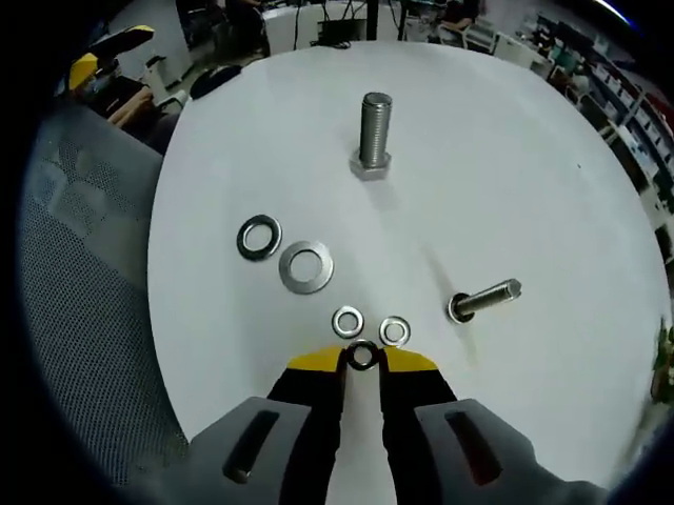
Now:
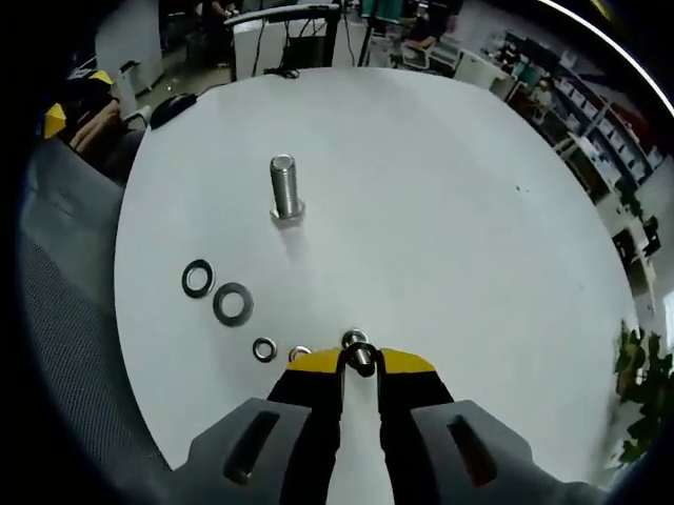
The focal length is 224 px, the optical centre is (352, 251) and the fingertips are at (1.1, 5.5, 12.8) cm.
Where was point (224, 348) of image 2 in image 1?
[292, 322]
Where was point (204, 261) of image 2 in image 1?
[267, 217]
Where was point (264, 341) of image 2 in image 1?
[348, 312]
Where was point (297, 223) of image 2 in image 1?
[382, 176]
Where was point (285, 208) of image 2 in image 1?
[370, 157]
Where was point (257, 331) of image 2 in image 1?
[338, 301]
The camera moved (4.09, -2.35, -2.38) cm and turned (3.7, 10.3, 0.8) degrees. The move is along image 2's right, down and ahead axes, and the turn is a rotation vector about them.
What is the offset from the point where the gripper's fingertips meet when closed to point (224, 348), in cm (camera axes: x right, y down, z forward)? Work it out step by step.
In image 1: (292, 322)
Lens distortion: too large to triangulate
Depth by eye ≈ 14.2 cm
Right of the camera ≈ -9.9 cm
Down from the camera ≈ 7.6 cm
Offset = (right, down, depth) - fingertips = (-9.9, 7.6, 14.2) - (1.1, 5.5, 12.8) = (-11.0, 2.1, 1.4) cm
Between the fingers? no
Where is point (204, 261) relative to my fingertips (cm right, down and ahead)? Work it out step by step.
In image 1: (267, 217)
Lens distortion: too large to triangulate
Depth by eye ≈ 16.8 cm
Right of the camera ≈ -13.1 cm
Down from the camera ≈ 0.9 cm
Offset = (right, down, depth) - fingertips = (-13.1, 0.9, 16.8) - (1.1, 5.5, 12.8) = (-14.2, -4.6, 4.0) cm
Between the fingers? no
